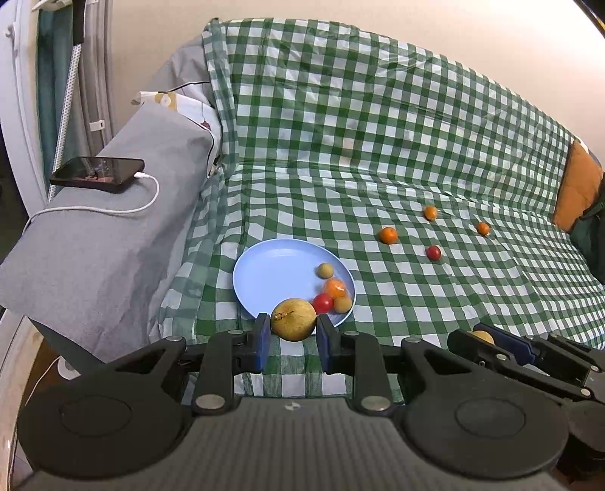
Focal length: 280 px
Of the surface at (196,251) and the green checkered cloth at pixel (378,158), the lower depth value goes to the surface at (196,251).
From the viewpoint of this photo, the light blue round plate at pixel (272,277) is eighteen inches away.
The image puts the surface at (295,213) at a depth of twenty-four inches.
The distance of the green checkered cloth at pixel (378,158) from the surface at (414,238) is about twelve inches.
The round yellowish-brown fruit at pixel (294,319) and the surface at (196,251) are fourteen inches apart.
